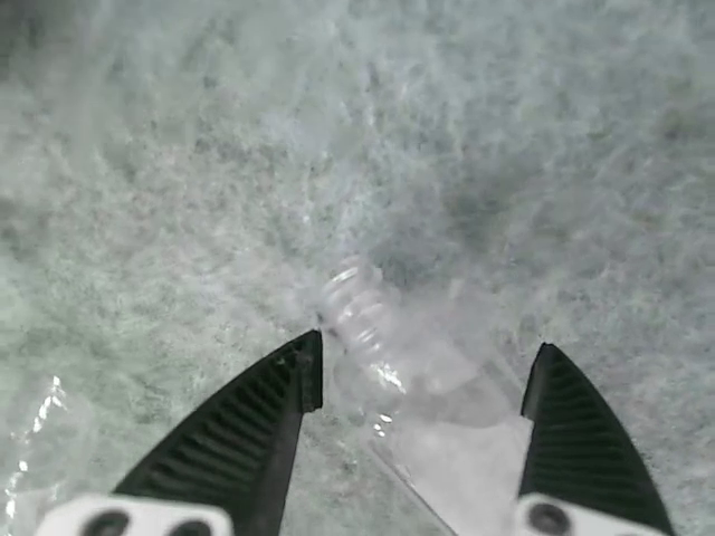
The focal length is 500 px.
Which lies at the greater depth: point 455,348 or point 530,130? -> point 455,348
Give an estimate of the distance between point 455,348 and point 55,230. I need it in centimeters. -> 11.7
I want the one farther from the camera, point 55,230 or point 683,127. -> point 55,230
